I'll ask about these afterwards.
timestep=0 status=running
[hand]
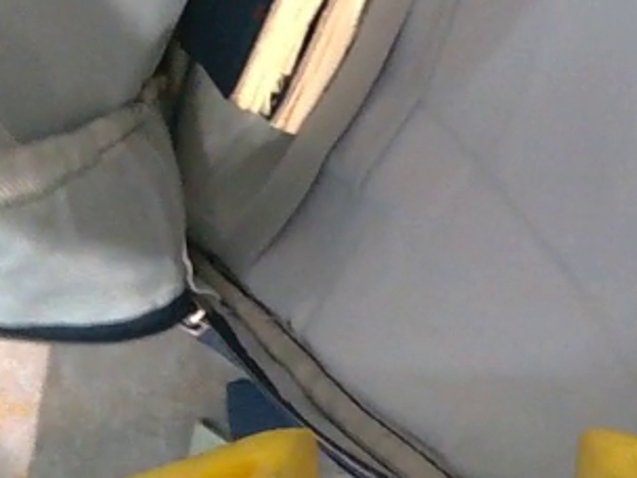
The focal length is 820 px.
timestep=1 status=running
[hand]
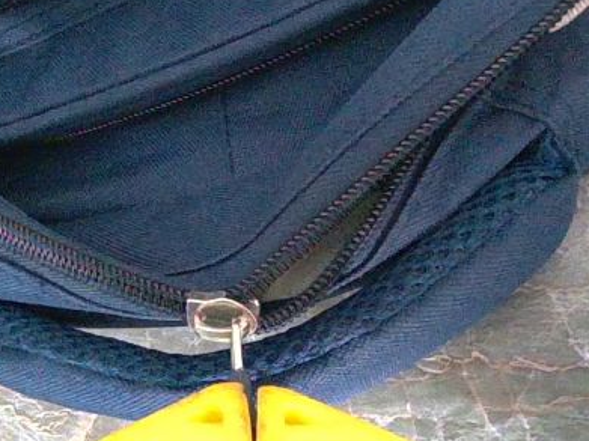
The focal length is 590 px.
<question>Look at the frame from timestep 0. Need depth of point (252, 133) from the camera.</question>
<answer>Estimated at 32.7 centimeters.</answer>
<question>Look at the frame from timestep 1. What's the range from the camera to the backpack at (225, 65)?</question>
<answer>The camera is 14.8 centimeters from the backpack at (225, 65).</answer>
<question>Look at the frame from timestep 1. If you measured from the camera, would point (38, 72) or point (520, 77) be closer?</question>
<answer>Point (520, 77), I think.</answer>
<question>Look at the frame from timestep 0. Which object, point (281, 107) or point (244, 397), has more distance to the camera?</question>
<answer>It's point (244, 397).</answer>
